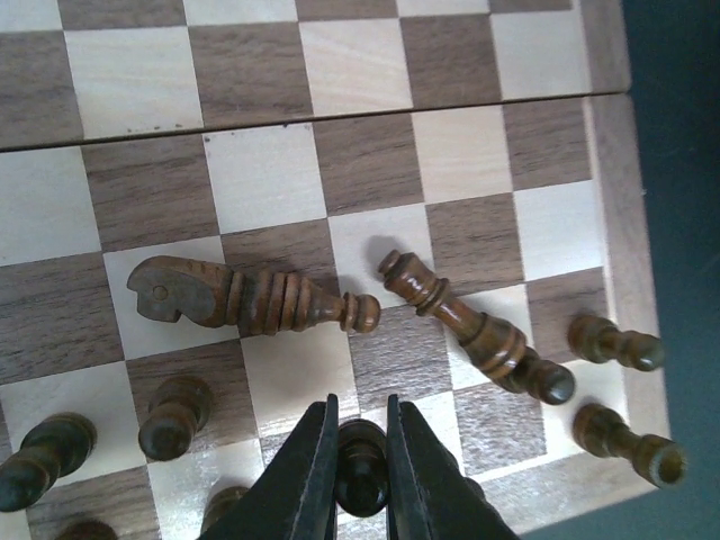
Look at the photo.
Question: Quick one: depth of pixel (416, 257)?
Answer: 12.6 cm

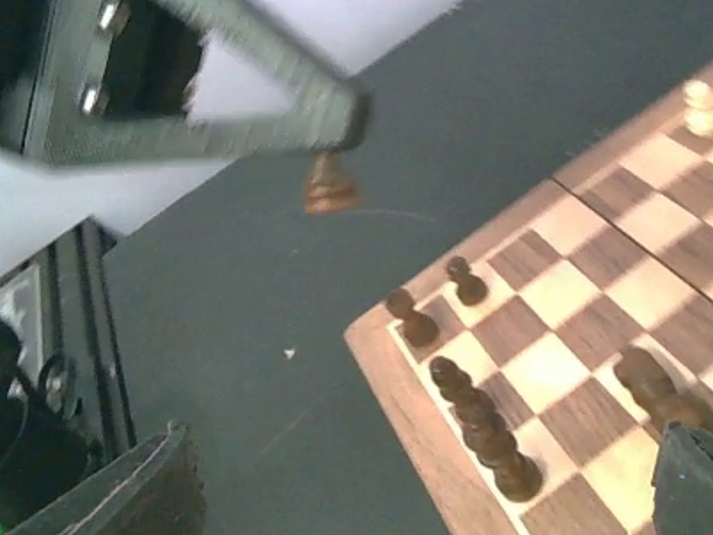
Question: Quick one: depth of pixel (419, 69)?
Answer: 56.9 cm

